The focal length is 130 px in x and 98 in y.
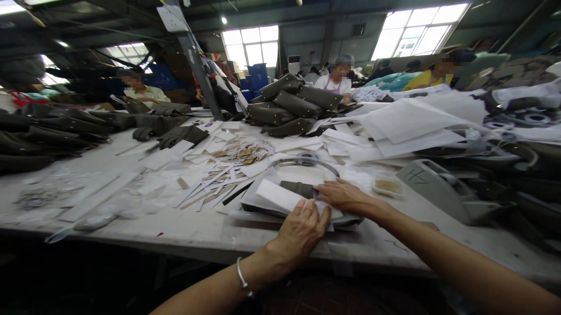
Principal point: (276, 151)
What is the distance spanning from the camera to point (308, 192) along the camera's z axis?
15.85 inches

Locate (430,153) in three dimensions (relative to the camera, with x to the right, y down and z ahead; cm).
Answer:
(53.8, 0.7, 47.1)

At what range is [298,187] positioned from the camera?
0.424 meters

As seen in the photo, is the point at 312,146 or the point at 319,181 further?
the point at 312,146

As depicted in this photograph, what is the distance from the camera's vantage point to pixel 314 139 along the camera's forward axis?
680 millimetres

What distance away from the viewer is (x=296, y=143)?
2.298 ft

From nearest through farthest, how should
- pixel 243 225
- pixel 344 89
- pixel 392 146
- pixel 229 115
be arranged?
1. pixel 243 225
2. pixel 392 146
3. pixel 229 115
4. pixel 344 89

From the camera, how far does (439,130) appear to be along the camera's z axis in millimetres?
447

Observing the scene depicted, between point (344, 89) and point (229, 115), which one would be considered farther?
point (344, 89)

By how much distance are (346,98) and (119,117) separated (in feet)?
7.038

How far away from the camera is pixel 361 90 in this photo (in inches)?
54.26

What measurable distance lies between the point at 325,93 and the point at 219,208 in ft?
2.878

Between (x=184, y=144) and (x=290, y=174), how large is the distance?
593 mm

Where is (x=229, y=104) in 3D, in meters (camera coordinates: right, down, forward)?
(-0.292, -0.391, 0.826)

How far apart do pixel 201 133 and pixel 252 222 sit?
681 mm

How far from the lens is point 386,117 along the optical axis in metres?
0.553

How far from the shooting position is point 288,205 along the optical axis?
12.70 inches

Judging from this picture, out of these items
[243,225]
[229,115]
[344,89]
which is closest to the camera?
[243,225]

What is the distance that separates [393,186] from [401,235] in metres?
0.267

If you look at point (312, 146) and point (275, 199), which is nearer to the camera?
point (275, 199)

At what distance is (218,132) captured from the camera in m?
0.854

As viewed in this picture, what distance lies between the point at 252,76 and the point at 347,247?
4976mm

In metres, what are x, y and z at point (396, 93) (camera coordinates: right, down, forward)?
(0.837, -0.538, 0.935)
